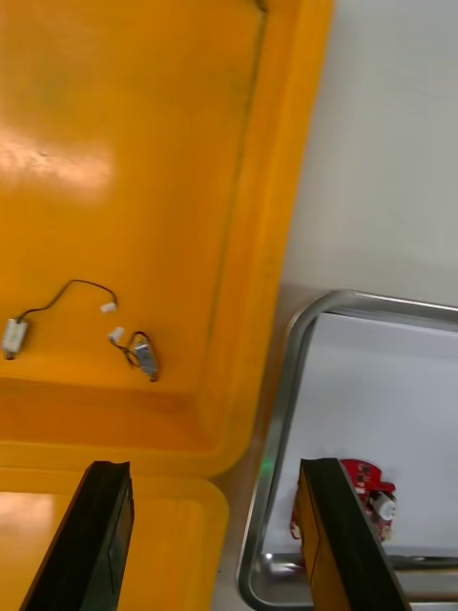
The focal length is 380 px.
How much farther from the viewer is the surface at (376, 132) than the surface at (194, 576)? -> 3.8 centimeters.
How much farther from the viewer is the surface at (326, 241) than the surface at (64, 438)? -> 6.9 centimeters.
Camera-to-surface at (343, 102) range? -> 25.7 centimeters.
